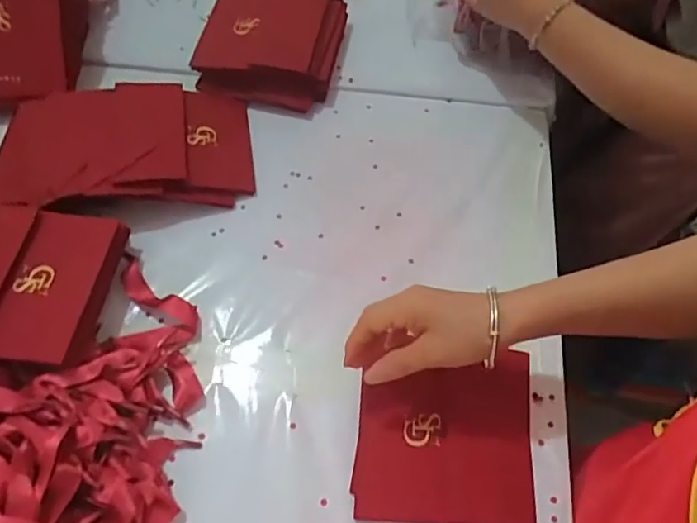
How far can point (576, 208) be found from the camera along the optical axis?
812 millimetres

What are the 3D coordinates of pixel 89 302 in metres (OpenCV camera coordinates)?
(-0.224, 0.036, 0.496)

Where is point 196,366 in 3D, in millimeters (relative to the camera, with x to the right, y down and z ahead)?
(-134, 93, 506)

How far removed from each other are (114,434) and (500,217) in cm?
41.1

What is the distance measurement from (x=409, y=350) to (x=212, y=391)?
192mm

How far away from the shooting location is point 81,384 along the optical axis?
0.458 meters

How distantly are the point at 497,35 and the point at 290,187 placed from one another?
0.292 m

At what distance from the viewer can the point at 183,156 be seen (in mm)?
571

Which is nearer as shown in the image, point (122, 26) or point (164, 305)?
point (164, 305)

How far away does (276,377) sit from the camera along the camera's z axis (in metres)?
0.496

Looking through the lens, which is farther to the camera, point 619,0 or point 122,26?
point 122,26

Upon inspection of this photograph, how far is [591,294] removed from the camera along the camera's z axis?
0.378m

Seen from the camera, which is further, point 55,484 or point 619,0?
point 619,0

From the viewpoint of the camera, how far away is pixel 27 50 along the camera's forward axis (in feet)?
2.066

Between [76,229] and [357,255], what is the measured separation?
26.1cm

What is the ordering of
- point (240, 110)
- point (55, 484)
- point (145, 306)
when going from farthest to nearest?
point (240, 110) → point (145, 306) → point (55, 484)

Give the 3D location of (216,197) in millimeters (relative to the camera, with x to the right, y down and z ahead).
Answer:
(-134, -66, 576)

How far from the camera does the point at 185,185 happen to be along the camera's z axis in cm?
55.8

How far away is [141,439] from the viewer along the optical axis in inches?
18.07

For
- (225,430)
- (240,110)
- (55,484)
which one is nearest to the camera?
(55,484)

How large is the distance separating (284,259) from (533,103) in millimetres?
349

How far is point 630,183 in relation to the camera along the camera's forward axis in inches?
28.56

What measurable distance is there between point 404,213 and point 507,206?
112 mm
